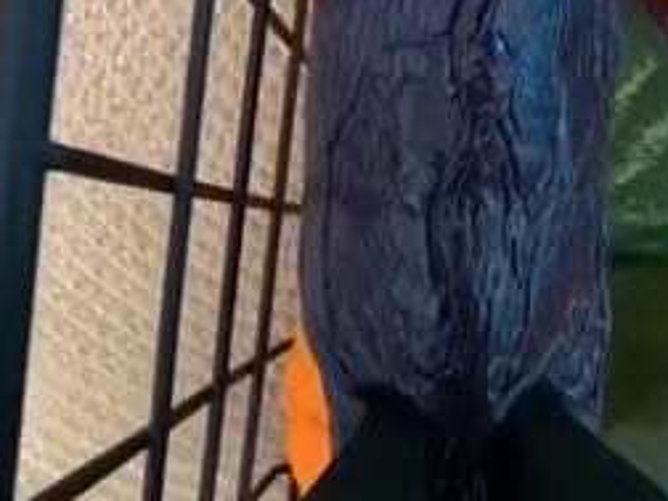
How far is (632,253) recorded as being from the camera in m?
0.151

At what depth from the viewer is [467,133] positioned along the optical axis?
0.310 feet

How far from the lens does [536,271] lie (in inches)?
3.76

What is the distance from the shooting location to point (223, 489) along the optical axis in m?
0.190

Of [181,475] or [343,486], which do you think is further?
[181,475]

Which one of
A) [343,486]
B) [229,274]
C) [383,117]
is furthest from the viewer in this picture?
[229,274]

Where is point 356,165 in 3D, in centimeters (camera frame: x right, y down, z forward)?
(0.3, -1.0, 10.0)

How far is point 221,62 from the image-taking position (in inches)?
7.35

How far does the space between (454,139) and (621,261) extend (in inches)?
2.75

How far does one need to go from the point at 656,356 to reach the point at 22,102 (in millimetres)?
113

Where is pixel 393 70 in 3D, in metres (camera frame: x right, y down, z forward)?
(0.007, -0.020, 0.097)

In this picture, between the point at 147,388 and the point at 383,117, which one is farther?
the point at 147,388

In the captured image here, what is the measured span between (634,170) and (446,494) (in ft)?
0.237

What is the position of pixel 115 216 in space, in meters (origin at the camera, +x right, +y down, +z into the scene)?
(-0.047, -0.007, 0.187)

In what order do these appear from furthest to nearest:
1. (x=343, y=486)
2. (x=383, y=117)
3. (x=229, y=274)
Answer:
1. (x=229, y=274)
2. (x=383, y=117)
3. (x=343, y=486)

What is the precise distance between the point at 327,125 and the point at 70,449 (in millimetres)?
117

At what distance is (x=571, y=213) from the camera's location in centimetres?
9.8

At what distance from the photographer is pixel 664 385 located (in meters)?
0.140

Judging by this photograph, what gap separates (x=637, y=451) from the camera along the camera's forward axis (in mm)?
138

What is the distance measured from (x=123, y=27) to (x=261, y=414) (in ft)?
0.290

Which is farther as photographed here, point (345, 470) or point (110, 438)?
point (110, 438)

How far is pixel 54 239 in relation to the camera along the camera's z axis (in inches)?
7.31

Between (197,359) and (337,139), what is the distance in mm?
99
